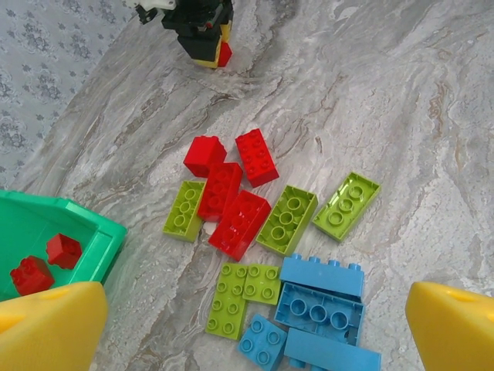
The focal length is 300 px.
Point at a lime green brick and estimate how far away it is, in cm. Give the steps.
Position in the image: (347, 205)
Edge pixels: (333, 195), (360, 215)
Apparent size = √((360 − 333)² + (215 − 195)²) = 34 px
Actual size ≈ 3.2 cm
Distance = focal length × actual size ÷ apparent size = 300 × 3.2 ÷ 34 = 28.2 cm
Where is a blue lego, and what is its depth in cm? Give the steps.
Position in the image: (263, 340)
Edge pixels: (245, 331), (282, 356)
Apparent size = √((282 − 245)² + (356 − 331)²) = 45 px
Actual size ≈ 3.4 cm
Distance = focal length × actual size ÷ apparent size = 300 × 3.4 ÷ 45 = 22.7 cm
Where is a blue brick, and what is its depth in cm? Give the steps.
Position in the image: (328, 316)
Edge pixels: (278, 301), (360, 326)
Apparent size = √((360 − 278)² + (326 − 301)²) = 86 px
Actual size ≈ 6.4 cm
Distance = focal length × actual size ÷ apparent size = 300 × 6.4 ÷ 86 = 22.3 cm
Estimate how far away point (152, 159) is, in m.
0.419
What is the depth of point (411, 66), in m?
0.349
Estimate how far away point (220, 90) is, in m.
0.445
